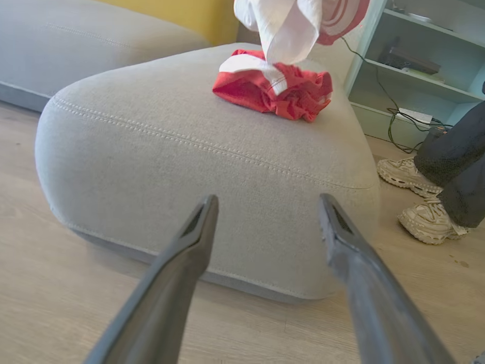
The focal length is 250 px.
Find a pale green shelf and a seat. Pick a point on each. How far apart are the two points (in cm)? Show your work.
Pale green shelf: pixel (422, 54), depth ≈ 150.7 cm
Seat: pixel (178, 162), depth ≈ 36.3 cm
Offset across the image ≈ 124.3 cm
Depth offset = 150.7 − 36.3 = 114.4 cm
Straight-line distance = √(offset across the image² + depth offset²) = √(124.3² + 114.4²) = 168.9 cm
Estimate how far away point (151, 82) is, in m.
0.428
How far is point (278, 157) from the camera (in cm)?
36.6
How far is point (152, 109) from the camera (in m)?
0.382
